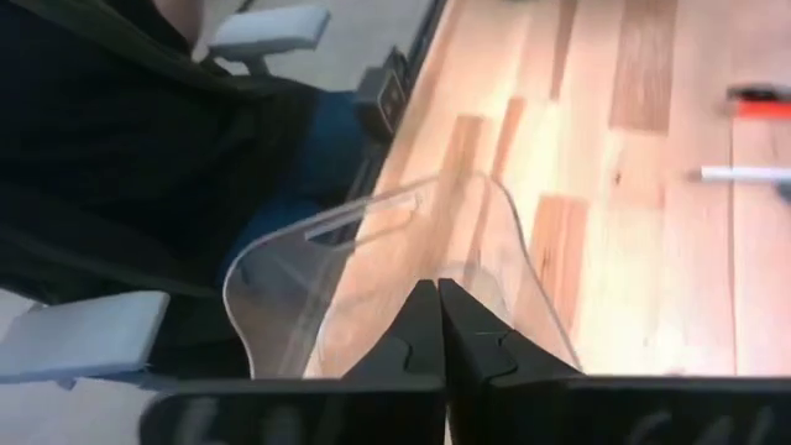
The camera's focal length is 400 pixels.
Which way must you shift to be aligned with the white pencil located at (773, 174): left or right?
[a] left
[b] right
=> b
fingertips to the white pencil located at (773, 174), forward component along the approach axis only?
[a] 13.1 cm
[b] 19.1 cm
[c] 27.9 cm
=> b
